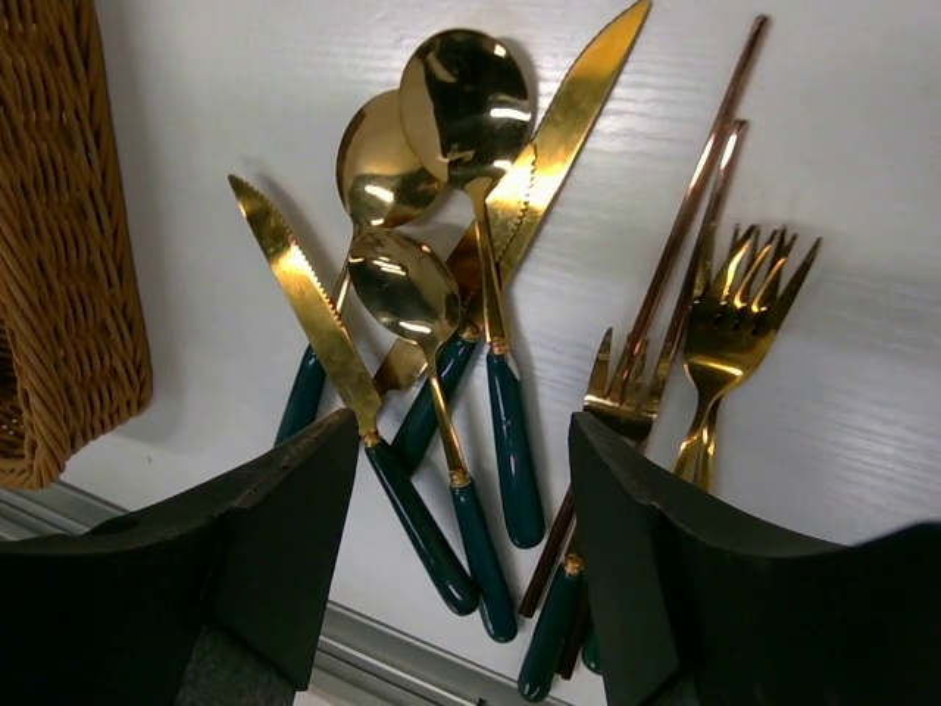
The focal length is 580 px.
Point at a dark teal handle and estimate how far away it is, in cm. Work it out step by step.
Pixel: (452, 581)
Edges: (368, 446), (471, 612)
Span in pixels = sqrt((471 - 368)^2 + (612 - 446)^2) = 195 px
True span: about 8.1 cm
Distance = focal length * true span / span in pixels = 580 * 8.1 / 195 = 24.1 cm
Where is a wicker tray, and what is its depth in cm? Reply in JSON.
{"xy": [74, 337], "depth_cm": 24.3}
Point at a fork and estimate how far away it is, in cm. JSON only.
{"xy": [732, 324], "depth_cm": 17.3}
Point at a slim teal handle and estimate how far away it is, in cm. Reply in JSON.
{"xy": [497, 614], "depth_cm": 24.4}
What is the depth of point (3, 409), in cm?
29.6
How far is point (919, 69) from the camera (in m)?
0.140
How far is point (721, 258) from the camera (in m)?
0.172
